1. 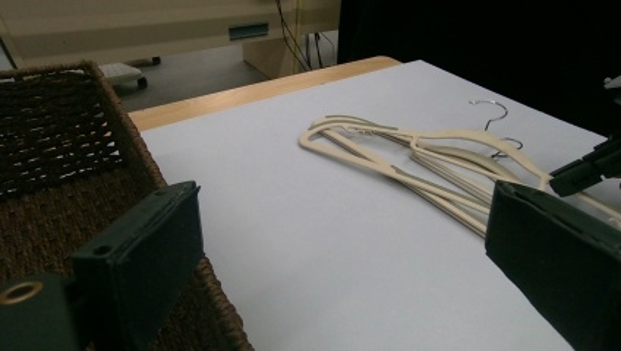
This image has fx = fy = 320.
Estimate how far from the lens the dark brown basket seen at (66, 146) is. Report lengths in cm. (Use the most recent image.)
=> around 31.1 cm
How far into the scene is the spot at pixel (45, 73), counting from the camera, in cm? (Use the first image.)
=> around 27.3 cm
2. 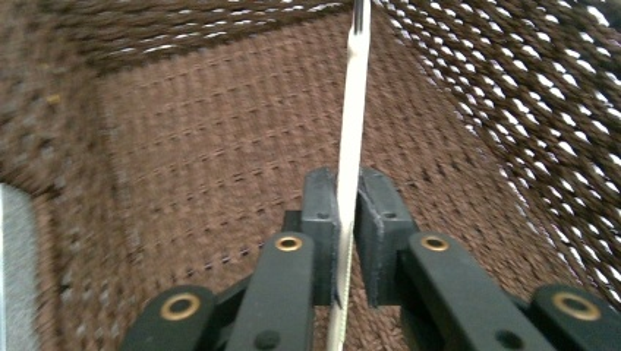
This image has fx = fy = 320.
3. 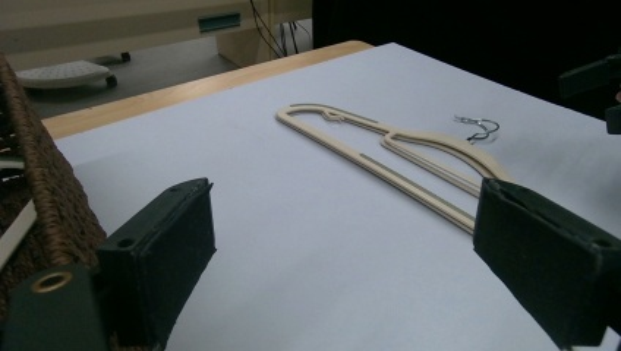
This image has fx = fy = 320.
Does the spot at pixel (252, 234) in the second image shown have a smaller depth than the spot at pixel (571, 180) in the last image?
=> yes
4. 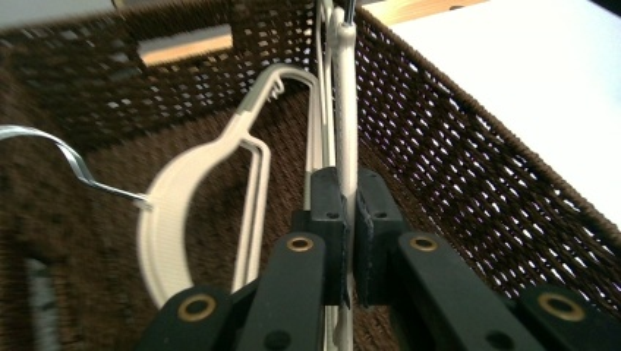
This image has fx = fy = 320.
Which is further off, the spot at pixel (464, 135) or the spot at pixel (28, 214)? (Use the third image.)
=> the spot at pixel (464, 135)
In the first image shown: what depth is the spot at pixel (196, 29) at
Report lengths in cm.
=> around 138.8 cm
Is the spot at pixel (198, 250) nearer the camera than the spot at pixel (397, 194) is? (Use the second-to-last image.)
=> yes
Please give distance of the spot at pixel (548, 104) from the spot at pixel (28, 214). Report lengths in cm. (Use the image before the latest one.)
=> around 67.2 cm
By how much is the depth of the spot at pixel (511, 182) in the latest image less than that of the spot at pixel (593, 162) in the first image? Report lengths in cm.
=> 12.8 cm
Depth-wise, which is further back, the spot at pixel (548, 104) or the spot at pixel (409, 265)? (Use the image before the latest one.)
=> the spot at pixel (548, 104)
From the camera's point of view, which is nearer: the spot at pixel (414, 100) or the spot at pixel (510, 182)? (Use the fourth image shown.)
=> the spot at pixel (510, 182)
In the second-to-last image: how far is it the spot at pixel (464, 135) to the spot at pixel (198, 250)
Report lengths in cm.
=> around 41.3 cm
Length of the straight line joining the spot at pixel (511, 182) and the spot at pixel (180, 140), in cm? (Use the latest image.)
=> around 27.8 cm
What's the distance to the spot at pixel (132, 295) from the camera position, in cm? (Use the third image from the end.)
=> around 18.1 cm
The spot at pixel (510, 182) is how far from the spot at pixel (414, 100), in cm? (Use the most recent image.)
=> around 9.1 cm
